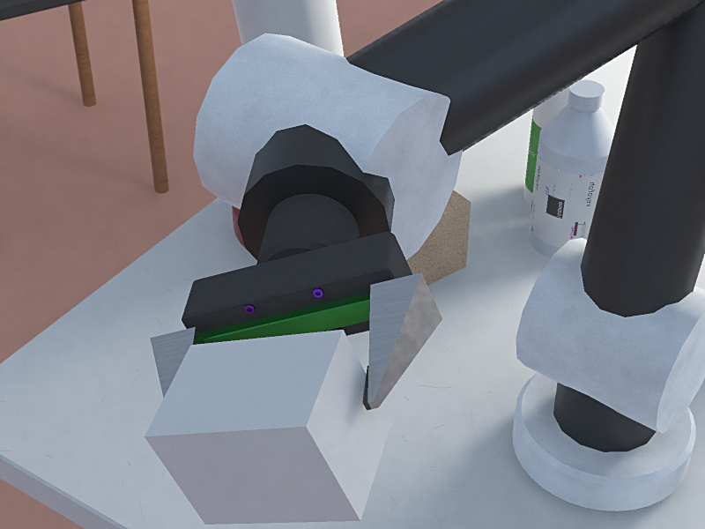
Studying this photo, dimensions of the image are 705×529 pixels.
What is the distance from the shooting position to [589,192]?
104.4cm

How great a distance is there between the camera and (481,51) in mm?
634

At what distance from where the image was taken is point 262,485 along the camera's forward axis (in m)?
0.480

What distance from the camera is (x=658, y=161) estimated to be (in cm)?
74.1

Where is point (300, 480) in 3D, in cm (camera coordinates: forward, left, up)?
(47.1, 2.0, -8.4)

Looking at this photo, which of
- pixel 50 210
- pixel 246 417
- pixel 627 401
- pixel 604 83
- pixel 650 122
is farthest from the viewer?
pixel 50 210

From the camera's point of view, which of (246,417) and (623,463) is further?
(623,463)

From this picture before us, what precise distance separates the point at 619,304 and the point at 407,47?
0.255m

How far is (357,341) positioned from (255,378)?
52.5 cm

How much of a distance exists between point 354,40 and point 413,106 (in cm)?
226.8

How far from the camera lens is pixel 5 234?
7.293 feet

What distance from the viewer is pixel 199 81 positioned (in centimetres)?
267.1

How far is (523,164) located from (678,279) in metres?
0.452

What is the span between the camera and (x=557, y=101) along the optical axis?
108.5 centimetres

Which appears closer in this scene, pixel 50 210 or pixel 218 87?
pixel 218 87

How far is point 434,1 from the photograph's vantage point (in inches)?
117.66

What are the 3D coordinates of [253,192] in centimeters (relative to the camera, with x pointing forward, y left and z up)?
(59.4, 4.9, 3.6)

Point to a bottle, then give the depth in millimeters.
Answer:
(569, 169), 1031 millimeters
